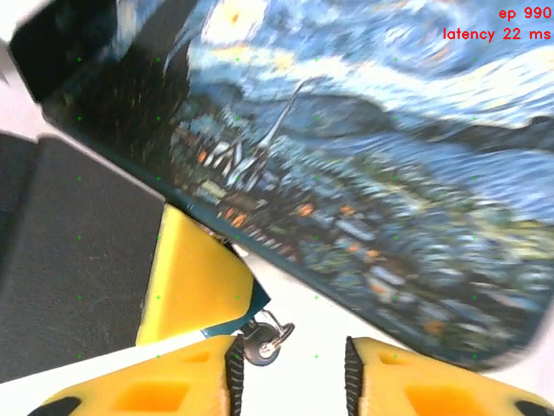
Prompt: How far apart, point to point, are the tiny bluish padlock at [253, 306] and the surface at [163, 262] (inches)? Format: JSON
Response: {"answer_in": 1.6}

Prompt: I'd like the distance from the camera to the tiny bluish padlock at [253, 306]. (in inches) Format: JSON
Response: {"answer_in": 5.1}

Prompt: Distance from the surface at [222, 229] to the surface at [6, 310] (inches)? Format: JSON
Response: {"answer_in": 2.0}

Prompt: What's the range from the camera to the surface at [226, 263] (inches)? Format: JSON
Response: {"answer_in": 4.6}

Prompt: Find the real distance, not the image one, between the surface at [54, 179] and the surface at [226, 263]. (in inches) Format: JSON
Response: {"answer_in": 1.9}

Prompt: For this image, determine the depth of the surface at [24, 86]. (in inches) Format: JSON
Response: {"answer_in": 4.9}

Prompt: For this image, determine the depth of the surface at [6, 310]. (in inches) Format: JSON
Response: {"answer_in": 3.5}

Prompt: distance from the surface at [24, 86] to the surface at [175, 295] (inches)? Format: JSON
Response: {"answer_in": 3.2}

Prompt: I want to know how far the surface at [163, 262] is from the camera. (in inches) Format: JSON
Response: {"answer_in": 3.9}

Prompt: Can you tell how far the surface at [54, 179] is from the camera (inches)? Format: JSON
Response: {"answer_in": 3.8}

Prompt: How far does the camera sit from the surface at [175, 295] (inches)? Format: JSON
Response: {"answer_in": 4.0}

